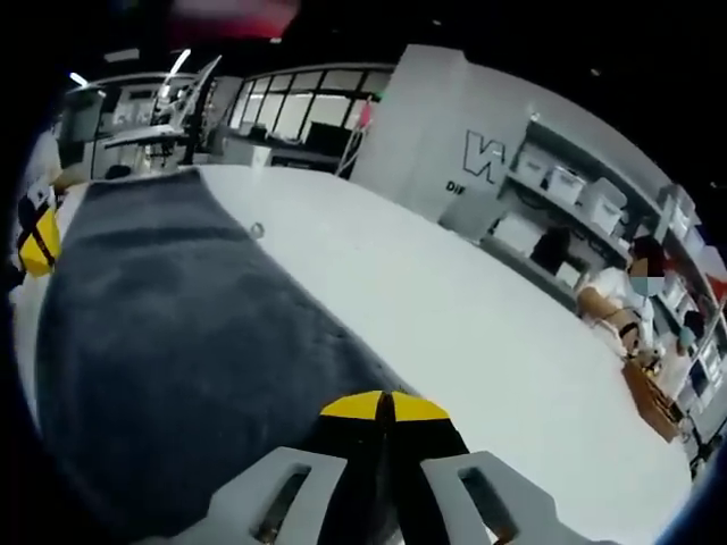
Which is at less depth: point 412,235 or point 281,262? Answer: Point 281,262
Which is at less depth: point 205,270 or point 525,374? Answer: Point 205,270
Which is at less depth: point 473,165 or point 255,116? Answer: Point 473,165
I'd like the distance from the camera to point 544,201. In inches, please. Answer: ~74.0 in
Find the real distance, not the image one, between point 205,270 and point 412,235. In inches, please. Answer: ~20.1 in
